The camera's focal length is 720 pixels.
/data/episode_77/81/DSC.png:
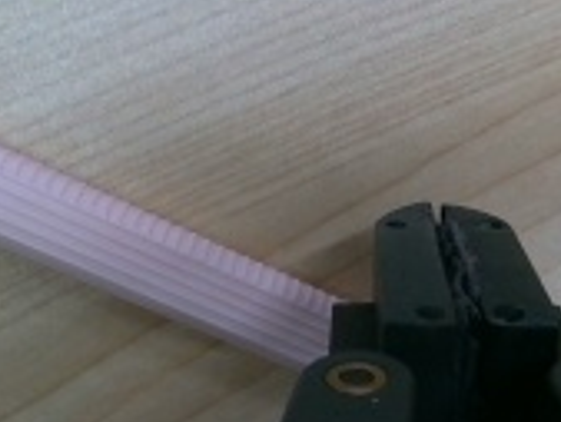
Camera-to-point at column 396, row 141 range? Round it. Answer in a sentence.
The depth of the point at column 396, row 141 is 0.11m.

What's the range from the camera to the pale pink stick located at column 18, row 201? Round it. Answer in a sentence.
From the lens, the pale pink stick located at column 18, row 201 is about 0.10m away.

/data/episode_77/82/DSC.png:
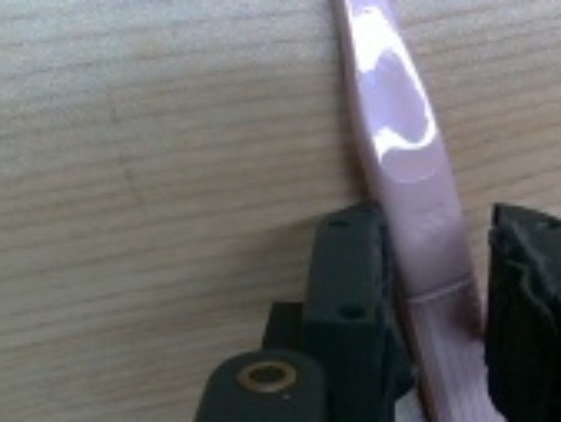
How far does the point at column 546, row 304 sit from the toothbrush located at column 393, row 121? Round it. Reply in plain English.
Straight-line distance, the toothbrush located at column 393, row 121 to the point at column 546, row 304: 0.04m.

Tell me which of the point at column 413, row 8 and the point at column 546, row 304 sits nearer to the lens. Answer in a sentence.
Weighing the point at column 413, row 8 against the point at column 546, row 304 for camera distance, the nearer is the point at column 546, row 304.

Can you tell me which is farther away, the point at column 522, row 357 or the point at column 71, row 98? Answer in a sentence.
Looking at the point at column 522, row 357 and the point at column 71, row 98, the one further back is the point at column 71, row 98.

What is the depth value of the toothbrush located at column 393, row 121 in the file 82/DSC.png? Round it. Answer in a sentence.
Measured from the camera, the toothbrush located at column 393, row 121 in the file 82/DSC.png is 0.10m away.

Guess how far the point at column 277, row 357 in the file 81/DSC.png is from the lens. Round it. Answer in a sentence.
The point at column 277, row 357 in the file 81/DSC.png lies at roughly 0.10m from the camera.

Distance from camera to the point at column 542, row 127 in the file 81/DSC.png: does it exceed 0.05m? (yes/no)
yes

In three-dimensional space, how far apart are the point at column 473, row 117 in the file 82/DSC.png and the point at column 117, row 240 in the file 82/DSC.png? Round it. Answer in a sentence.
The Euclidean distance from the point at column 473, row 117 in the file 82/DSC.png to the point at column 117, row 240 in the file 82/DSC.png measures 0.06m.

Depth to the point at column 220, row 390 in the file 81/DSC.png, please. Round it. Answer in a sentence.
Measured from the camera, the point at column 220, row 390 in the file 81/DSC.png is 0.11m away.

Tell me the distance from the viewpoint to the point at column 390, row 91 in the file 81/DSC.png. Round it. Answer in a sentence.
From the lens, the point at column 390, row 91 in the file 81/DSC.png is about 0.11m away.

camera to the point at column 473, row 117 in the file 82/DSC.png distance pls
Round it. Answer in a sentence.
The image puts the point at column 473, row 117 in the file 82/DSC.png at a depth of 0.11m.

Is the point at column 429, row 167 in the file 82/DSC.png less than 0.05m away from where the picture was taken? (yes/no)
no

